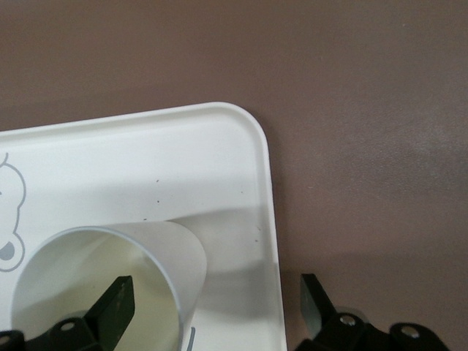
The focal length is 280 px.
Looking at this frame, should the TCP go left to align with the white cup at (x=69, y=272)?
yes
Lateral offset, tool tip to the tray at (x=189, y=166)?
Just about 21 mm left.
